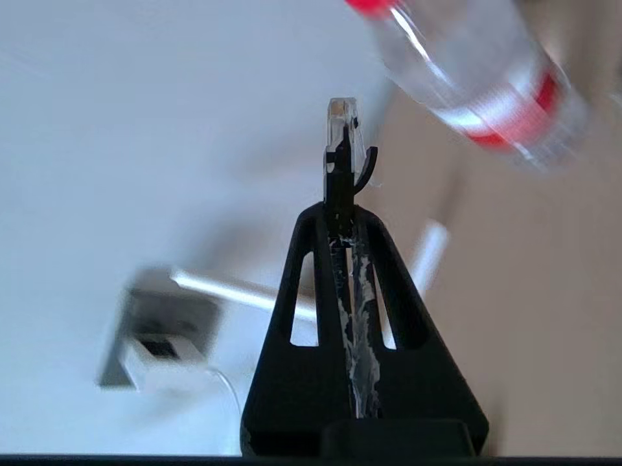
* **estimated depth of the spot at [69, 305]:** 12.7 in
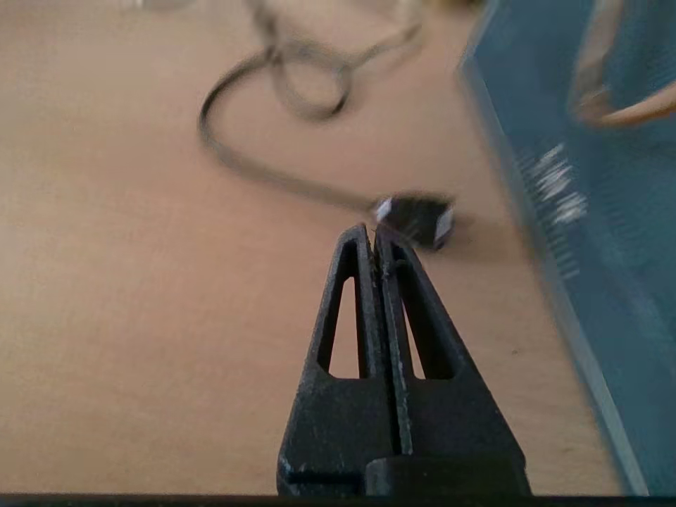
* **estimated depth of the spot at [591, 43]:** 7.4 in
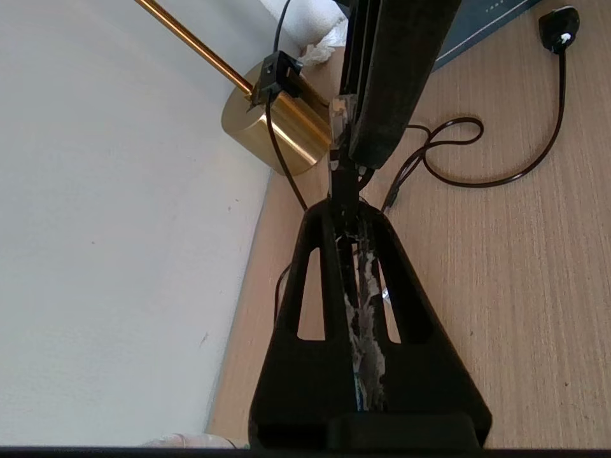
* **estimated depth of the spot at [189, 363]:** 17.9 in
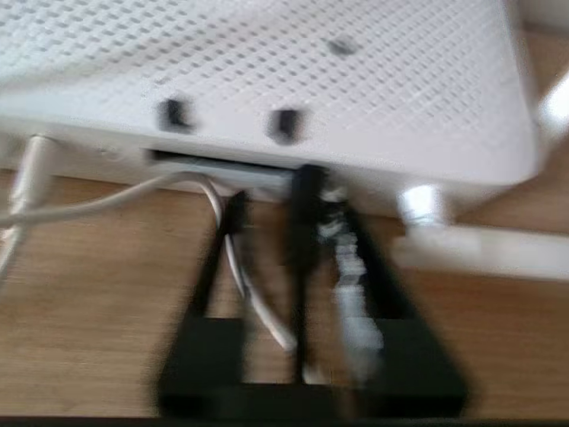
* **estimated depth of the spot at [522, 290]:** 5.9 in
